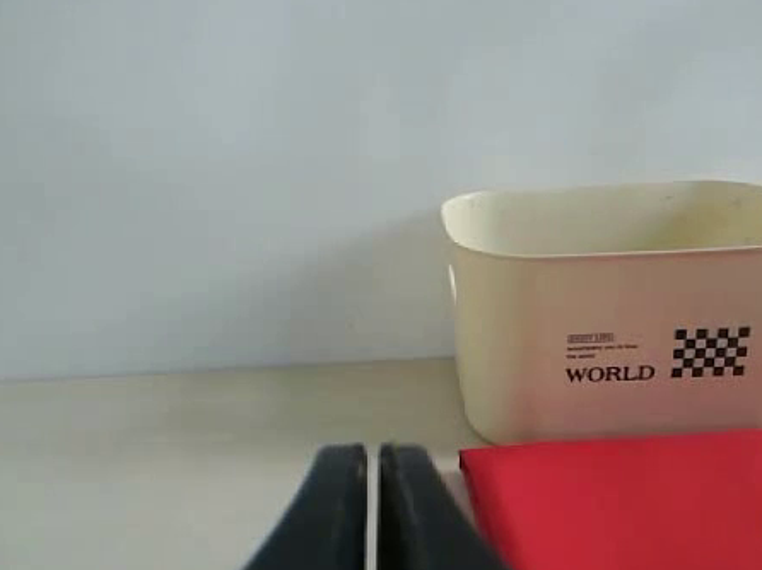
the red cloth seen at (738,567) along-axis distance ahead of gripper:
9.8 inches
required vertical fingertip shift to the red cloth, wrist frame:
8.3 inches down
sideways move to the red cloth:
7.3 inches right
